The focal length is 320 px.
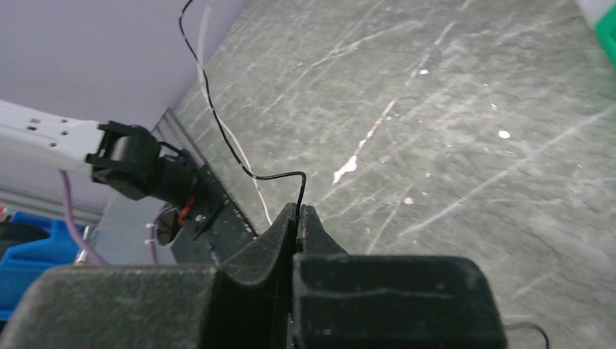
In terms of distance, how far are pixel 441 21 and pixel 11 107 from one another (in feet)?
1.629

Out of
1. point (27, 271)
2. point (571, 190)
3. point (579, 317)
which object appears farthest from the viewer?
point (27, 271)

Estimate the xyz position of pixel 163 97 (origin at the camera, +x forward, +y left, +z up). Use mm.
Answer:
(699, 334, 168)

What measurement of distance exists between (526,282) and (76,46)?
749 millimetres

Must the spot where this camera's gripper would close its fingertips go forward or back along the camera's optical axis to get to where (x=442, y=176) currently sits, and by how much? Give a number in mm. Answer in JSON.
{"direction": "forward", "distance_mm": 126}

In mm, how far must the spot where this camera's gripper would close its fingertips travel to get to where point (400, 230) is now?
158

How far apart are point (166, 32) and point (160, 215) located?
378 millimetres

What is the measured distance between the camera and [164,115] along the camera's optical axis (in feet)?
2.347

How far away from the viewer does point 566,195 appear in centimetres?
21.6

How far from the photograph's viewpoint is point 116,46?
0.606m

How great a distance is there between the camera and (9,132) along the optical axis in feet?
1.137

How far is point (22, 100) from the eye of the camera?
0.569 meters

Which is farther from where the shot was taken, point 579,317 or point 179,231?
point 179,231

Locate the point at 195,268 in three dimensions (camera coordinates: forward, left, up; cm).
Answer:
(3.4, 1.3, -1.0)

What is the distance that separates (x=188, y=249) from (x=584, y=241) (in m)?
0.443

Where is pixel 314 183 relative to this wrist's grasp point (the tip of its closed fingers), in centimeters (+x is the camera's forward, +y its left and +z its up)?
(21.3, -0.7, 0.7)

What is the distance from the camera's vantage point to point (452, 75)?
308 mm

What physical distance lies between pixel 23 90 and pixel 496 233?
761mm

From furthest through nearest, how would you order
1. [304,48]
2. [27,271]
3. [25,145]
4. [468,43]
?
[27,271] > [304,48] > [25,145] > [468,43]

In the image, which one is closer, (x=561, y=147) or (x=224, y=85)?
(x=561, y=147)

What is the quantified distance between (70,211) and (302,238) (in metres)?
0.385

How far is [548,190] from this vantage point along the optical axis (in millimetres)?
224

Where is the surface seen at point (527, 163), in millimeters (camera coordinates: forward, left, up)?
(239, -163, 8)

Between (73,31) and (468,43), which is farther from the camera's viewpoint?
(73,31)

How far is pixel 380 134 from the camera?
0.334 metres

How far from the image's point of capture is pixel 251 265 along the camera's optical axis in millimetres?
79

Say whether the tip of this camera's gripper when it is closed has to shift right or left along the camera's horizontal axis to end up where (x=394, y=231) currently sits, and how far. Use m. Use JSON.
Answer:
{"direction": "right", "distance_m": 0.078}
